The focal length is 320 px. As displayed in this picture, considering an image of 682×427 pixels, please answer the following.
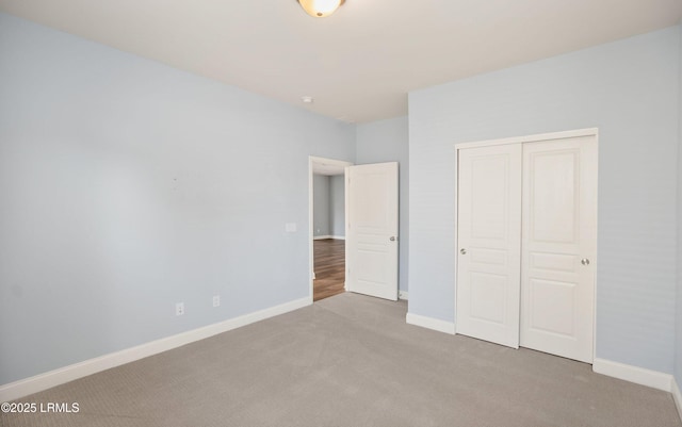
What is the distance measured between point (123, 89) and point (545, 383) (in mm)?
4418

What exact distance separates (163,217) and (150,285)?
67 centimetres

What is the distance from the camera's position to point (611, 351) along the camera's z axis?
8.82 feet

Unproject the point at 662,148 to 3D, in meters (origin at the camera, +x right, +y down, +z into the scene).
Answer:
(2.52, -0.51, 2.48)

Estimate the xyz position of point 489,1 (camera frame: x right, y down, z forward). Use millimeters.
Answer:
(1008, -1438, 2145)

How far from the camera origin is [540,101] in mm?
3025

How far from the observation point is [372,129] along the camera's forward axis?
5246mm

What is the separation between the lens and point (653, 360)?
2.53 m

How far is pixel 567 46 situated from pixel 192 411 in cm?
417

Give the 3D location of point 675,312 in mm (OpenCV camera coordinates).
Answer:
(2586, 767, 2447)

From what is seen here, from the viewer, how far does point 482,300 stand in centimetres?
343

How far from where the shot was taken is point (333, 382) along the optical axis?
258 centimetres

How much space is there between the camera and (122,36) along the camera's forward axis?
2.61 metres

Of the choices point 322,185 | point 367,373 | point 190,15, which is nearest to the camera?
point 190,15

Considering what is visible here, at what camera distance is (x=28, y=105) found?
2.40 meters

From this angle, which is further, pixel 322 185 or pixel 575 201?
pixel 322 185

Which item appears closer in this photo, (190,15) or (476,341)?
(190,15)

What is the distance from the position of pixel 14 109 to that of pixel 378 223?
413cm

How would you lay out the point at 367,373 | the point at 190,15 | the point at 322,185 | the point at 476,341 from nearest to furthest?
1. the point at 190,15
2. the point at 367,373
3. the point at 476,341
4. the point at 322,185

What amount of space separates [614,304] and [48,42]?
5.07 m

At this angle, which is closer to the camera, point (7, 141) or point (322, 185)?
point (7, 141)

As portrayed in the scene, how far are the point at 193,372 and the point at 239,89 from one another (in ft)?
9.92

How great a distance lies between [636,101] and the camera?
2.58 meters
